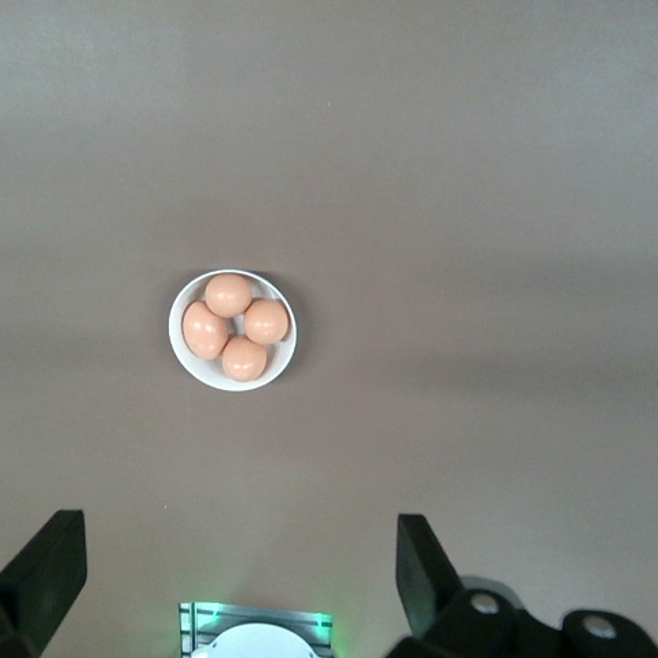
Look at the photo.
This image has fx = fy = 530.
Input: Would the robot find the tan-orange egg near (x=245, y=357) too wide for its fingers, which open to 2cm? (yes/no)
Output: Yes.
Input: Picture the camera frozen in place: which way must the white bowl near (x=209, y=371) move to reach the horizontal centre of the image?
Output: right
